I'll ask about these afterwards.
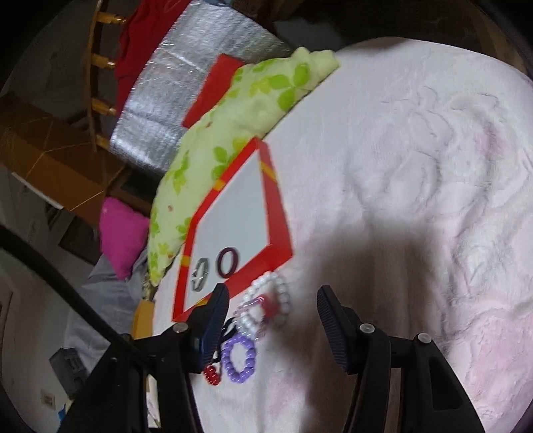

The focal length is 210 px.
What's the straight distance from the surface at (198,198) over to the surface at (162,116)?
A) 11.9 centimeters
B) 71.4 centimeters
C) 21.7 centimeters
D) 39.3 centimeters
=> B)
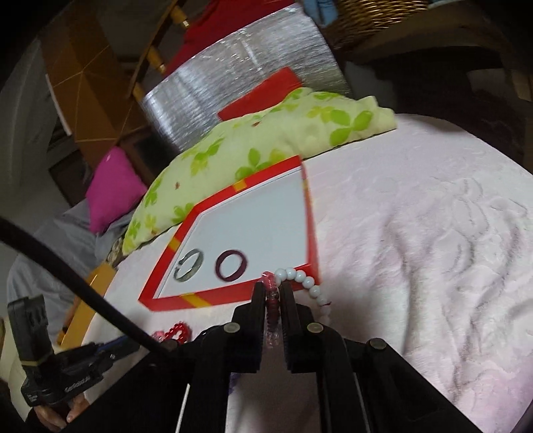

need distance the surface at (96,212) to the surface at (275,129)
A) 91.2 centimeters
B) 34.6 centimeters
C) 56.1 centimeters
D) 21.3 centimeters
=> A)
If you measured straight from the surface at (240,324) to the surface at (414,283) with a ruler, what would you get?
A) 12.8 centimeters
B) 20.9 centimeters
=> A)
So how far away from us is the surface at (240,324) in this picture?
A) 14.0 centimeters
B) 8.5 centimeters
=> B)
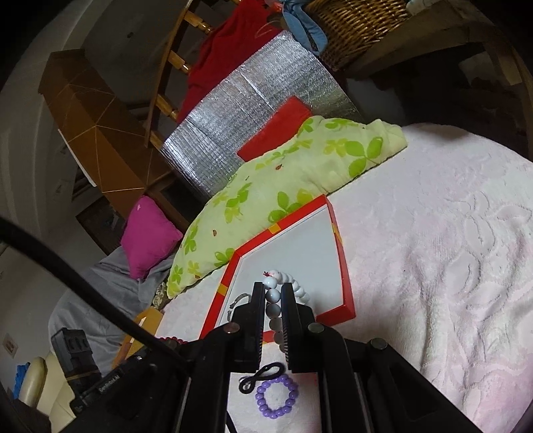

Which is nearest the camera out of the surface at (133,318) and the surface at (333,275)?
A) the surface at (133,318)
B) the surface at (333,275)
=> B)
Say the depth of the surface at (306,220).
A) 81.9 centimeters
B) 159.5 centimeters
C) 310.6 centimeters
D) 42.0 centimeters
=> D)
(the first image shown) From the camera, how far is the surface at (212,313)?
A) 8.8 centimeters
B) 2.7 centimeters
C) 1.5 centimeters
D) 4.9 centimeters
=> A)
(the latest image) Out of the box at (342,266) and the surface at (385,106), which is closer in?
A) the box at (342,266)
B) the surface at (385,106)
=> A)
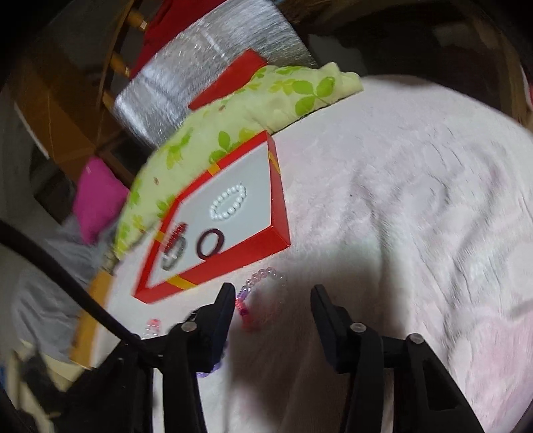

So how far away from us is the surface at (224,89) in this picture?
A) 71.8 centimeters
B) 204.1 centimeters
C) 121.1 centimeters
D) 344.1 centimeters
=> A)
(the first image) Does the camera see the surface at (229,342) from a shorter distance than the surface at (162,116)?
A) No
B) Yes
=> B)
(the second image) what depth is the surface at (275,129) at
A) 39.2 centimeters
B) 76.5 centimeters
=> A)
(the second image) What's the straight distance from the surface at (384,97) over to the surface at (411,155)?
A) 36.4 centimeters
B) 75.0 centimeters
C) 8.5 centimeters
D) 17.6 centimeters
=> B)
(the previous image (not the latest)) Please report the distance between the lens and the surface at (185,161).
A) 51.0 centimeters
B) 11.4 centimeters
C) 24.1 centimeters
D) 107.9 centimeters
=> D)
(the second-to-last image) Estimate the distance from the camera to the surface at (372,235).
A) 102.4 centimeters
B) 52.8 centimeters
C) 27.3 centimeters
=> C)
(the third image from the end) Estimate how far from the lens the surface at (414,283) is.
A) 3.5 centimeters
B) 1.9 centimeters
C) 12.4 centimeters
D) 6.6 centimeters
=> C)
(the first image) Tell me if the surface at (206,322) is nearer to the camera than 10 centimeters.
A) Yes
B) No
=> A)
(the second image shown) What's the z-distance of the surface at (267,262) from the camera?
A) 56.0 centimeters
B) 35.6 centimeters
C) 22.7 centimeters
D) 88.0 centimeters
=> C)
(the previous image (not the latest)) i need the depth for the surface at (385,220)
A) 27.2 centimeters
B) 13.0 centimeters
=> A)
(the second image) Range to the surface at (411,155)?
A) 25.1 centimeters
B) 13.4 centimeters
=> A)
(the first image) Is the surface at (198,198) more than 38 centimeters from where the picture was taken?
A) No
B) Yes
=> B)
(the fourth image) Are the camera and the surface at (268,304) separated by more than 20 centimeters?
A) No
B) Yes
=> A)
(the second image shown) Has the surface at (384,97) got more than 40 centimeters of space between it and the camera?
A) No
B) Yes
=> B)
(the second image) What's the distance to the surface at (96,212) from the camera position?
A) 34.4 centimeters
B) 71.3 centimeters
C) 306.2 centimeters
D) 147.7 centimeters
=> B)
